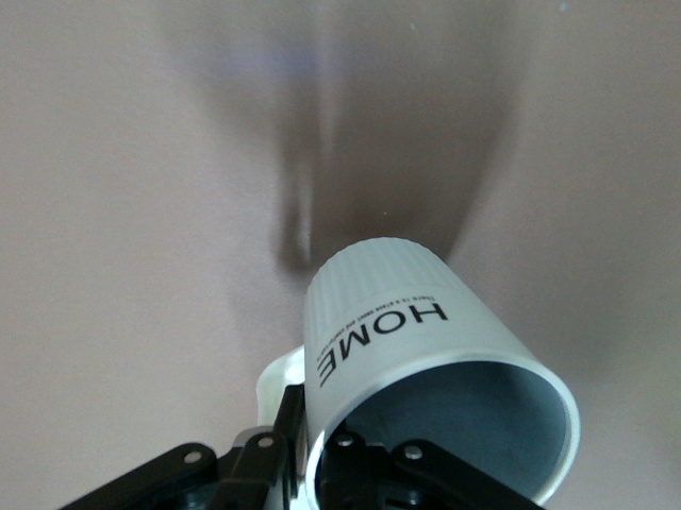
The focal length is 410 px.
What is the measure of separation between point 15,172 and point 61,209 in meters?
0.023

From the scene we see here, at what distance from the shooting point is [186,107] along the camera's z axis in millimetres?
175

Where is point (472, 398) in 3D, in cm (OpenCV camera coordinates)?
(5.5, 6.1, 17.5)

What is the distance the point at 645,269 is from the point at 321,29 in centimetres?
21.2

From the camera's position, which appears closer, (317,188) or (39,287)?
(317,188)

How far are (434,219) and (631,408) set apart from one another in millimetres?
215

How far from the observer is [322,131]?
18.2cm

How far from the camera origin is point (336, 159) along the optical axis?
18.9 cm

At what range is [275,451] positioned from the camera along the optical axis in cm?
11.2

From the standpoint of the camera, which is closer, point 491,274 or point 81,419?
point 491,274

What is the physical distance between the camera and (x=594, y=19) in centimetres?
16.4

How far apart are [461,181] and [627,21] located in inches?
3.50

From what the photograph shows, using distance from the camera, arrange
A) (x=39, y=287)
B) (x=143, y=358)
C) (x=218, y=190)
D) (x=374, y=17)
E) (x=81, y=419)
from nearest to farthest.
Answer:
(x=374, y=17) < (x=218, y=190) < (x=39, y=287) < (x=143, y=358) < (x=81, y=419)

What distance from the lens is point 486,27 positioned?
0.539ft

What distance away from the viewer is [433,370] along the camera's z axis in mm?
195

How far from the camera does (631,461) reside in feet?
1.037

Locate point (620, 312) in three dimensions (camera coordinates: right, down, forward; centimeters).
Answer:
(16.4, 3.3, 24.1)

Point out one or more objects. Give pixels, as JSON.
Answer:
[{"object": "cup", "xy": [426, 372]}]
